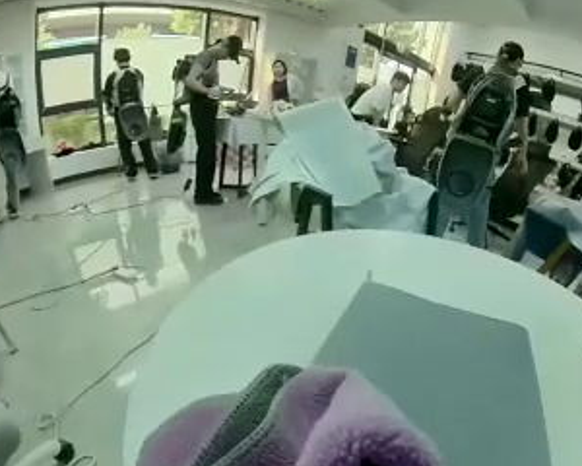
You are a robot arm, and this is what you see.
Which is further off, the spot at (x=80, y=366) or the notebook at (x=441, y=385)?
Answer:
the spot at (x=80, y=366)
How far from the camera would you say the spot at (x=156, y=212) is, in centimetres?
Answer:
about 262.3 centimetres
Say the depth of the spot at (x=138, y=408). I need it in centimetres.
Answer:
about 14.2 centimetres
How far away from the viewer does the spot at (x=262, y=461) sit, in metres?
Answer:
about 0.089 metres
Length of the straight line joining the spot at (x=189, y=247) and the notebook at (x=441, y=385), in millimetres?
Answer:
about 1965 millimetres
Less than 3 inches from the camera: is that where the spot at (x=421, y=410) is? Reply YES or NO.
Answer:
NO
